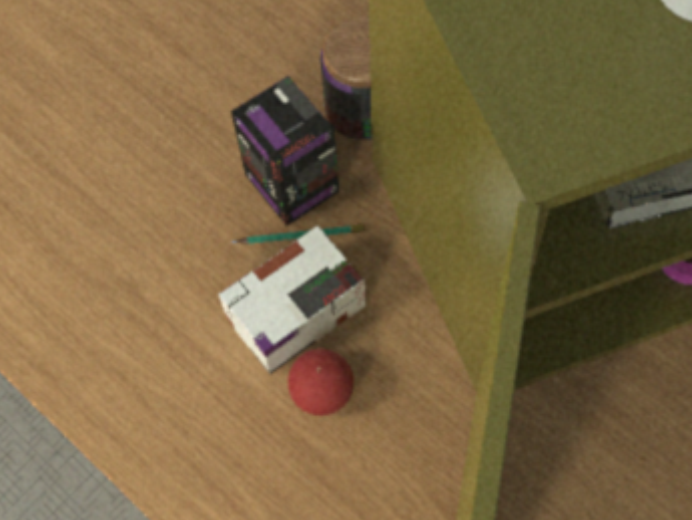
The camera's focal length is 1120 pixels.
depth at point 460,298:
102 cm
camera range to the box at 293,300:
108 cm
Euclidean distance point 177,147 to the box at 293,300:
26 cm
point 243,121 depth value:
109 cm
estimated depth of point 43,364:
113 cm
measured depth of point 460,348:
110 cm
point 460,298 → point 550,217 length:
13 cm
spatial distance point 243,121 to point 656,302:
45 cm
